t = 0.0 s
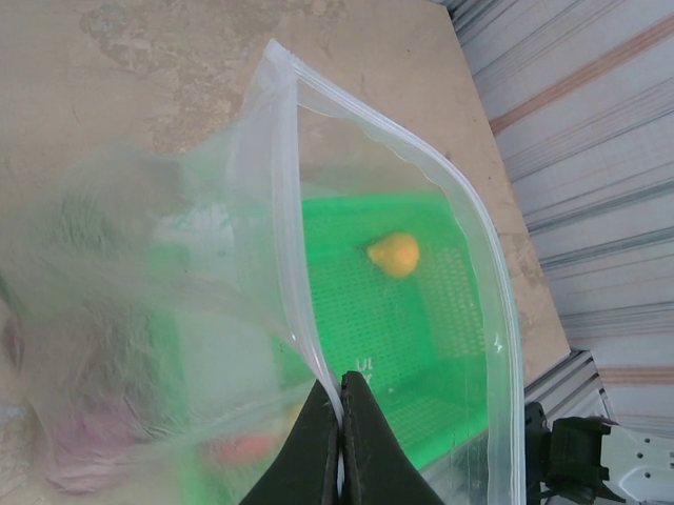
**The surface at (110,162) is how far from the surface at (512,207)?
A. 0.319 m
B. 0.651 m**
B. 0.651 m

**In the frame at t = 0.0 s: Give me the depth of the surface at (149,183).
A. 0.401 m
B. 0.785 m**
A. 0.401 m

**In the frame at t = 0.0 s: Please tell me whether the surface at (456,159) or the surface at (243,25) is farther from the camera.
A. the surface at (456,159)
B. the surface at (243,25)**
A. the surface at (456,159)

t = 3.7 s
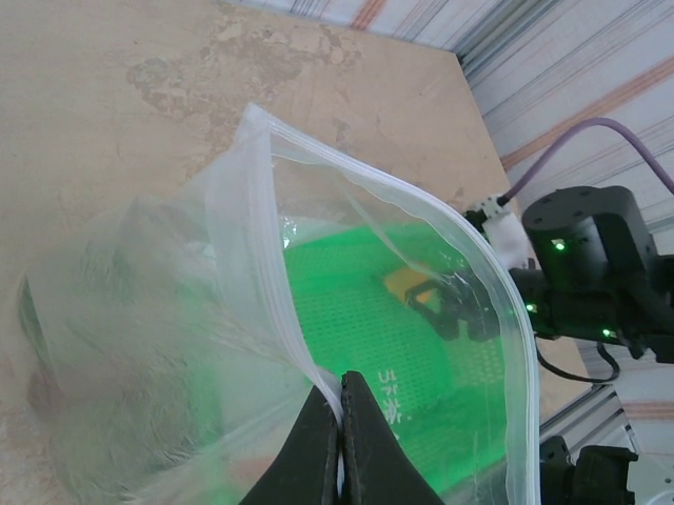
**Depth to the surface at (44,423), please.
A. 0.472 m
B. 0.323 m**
B. 0.323 m

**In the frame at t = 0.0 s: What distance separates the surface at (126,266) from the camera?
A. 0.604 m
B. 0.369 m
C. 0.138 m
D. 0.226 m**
B. 0.369 m

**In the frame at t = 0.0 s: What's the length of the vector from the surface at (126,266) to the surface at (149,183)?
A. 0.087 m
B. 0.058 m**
A. 0.087 m

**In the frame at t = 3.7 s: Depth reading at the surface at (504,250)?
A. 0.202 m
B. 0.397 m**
B. 0.397 m

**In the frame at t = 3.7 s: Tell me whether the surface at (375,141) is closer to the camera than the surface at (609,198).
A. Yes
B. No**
B. No

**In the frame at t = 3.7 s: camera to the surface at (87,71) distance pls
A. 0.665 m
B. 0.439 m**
B. 0.439 m

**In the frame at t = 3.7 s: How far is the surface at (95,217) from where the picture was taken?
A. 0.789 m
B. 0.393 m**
B. 0.393 m

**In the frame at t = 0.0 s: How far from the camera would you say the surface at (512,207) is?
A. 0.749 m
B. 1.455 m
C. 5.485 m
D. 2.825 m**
A. 0.749 m

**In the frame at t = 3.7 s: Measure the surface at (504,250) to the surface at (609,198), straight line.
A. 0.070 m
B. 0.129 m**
B. 0.129 m

